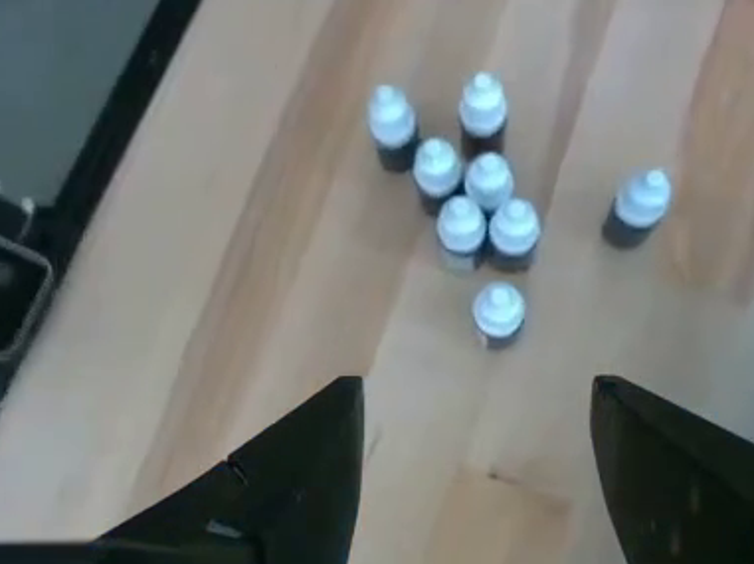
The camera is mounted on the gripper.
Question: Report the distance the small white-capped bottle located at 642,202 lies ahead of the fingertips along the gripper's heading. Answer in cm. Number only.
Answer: 12.7

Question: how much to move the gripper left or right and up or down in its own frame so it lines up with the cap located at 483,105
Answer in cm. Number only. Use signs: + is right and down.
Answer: 0.9, -4.1

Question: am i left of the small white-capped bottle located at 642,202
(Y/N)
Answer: Y.

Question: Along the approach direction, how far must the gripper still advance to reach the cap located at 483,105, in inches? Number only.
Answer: 5.9

